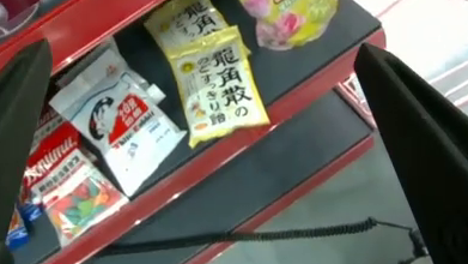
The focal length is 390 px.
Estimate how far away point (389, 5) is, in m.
1.183
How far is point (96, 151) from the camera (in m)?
0.671
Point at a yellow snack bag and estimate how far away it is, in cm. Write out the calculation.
Location: (219, 84)
Endpoints: (181, 96), (252, 73)
Span in pixels = sqrt((252 - 181)**2 + (96 - 73)**2) = 75 px
True span ~ 12.3 cm
Depth = focal length * true span / span in pixels = 390 * 12.3 / 75 = 64.0 cm
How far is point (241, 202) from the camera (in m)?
0.968
